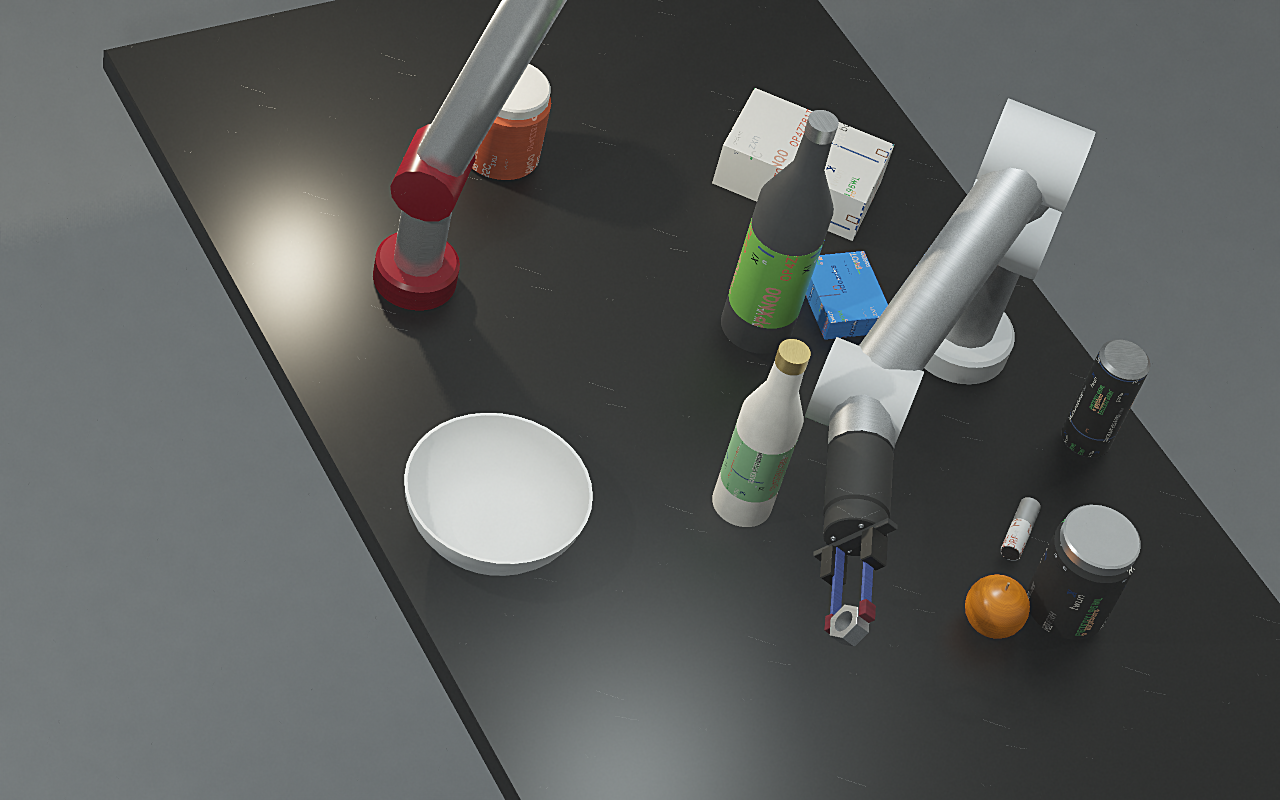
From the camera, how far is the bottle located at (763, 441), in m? 2.51 m
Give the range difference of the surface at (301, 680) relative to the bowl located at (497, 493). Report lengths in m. 0.80 m
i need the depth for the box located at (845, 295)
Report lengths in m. 2.79 m
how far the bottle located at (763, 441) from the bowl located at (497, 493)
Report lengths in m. 0.27 m
